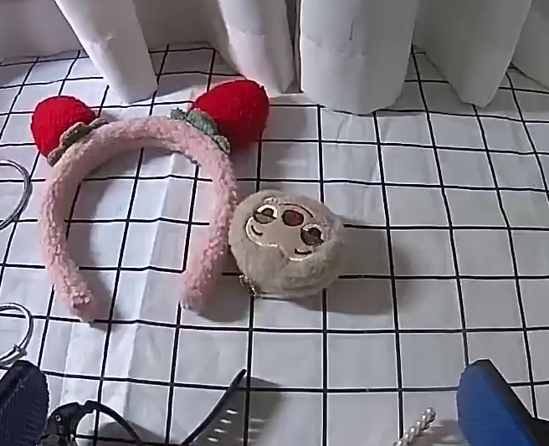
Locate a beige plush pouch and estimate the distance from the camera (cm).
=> (289,252), 31.0 cm
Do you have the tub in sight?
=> no
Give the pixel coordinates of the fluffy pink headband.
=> (59,217)
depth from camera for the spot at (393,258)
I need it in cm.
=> 35.0
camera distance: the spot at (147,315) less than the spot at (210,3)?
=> yes
